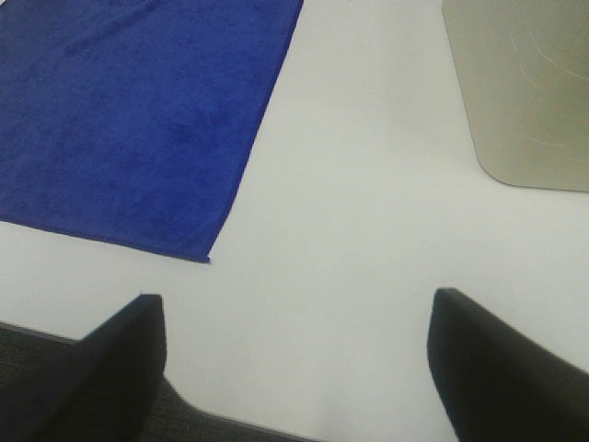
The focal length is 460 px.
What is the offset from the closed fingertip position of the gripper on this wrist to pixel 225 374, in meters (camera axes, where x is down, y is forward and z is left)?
(0.090, 0.210, 0.049)

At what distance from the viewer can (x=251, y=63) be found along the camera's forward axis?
0.476 m

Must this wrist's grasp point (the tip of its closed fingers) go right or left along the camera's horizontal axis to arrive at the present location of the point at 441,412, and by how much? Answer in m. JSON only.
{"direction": "right", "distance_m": 0.101}

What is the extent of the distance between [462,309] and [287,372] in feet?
0.831

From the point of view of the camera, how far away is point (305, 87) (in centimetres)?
48.5

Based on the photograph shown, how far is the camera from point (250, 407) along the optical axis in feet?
1.047

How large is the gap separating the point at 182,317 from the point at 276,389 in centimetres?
8.9

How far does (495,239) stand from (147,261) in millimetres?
292

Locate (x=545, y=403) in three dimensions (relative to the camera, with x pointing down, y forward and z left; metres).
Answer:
(0.030, 0.071, -0.038)

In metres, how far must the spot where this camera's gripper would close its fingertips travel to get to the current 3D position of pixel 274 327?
0.239

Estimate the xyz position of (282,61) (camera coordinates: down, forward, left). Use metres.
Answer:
(-0.152, 0.488, 0.013)

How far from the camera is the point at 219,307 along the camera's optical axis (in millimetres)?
358

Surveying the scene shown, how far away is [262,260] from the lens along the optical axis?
15.05 inches

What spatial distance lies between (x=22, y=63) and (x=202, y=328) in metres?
0.324

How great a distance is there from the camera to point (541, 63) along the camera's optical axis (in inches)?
12.32

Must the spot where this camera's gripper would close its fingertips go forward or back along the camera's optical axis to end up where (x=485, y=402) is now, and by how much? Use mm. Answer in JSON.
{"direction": "back", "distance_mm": 28}

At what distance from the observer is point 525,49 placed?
32.8 centimetres

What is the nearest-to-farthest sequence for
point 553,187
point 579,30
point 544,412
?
point 544,412, point 579,30, point 553,187

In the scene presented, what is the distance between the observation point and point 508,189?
1.391ft

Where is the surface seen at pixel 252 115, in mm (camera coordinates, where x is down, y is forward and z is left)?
(-87, 446, 41)

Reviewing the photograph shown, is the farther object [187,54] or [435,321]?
[187,54]

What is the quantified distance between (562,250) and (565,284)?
0.101 ft

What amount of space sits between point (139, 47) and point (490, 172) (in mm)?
365

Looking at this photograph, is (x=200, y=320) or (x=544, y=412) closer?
(x=544, y=412)

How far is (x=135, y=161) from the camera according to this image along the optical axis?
16.14 inches

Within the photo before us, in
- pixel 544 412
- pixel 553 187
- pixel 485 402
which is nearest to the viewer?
pixel 544 412

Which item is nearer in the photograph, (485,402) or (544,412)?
(544,412)
